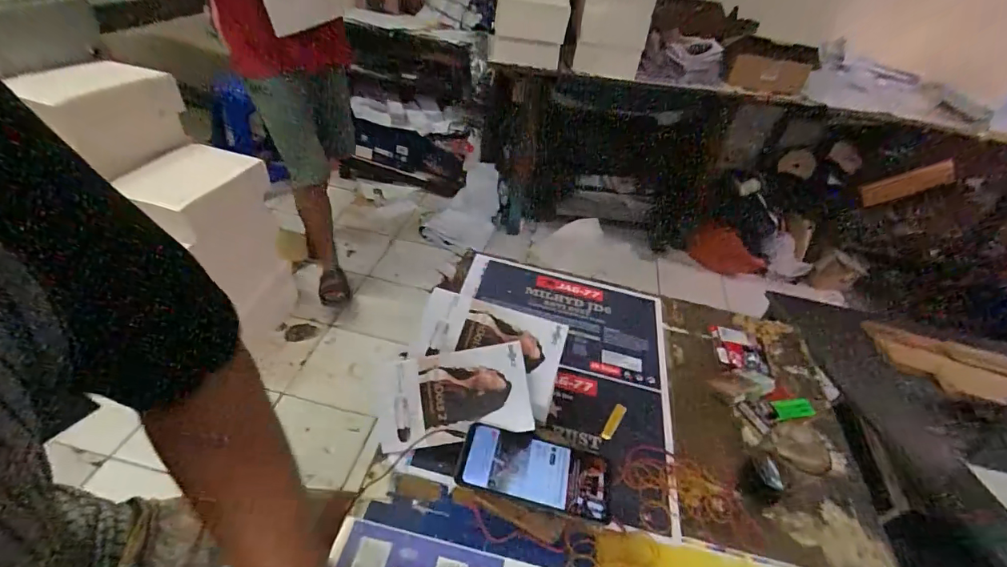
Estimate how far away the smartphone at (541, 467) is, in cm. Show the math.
Opposite edges: (462, 449), (608, 490)
Physical span across the line of sight ~ 16.0 cm
Span in pixels = sqrt((608 - 462)**2 + (490 - 449)**2) = 152 px
Focal length ~ 460 px
Depth = focal length * physical span / span in pixels = 460 * 16.0 / 152 = 48.4 cm
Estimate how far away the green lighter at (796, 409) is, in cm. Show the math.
Opposite edges: (773, 412), (812, 406)
Physical span across the line of sight ~ 5.4 cm
Span in pixels = sqrt((812 - 773)**2 + (412 - 406)**2) = 39 px
Depth = focal length * physical span / span in pixels = 460 * 5.4 / 39 = 63.7 cm
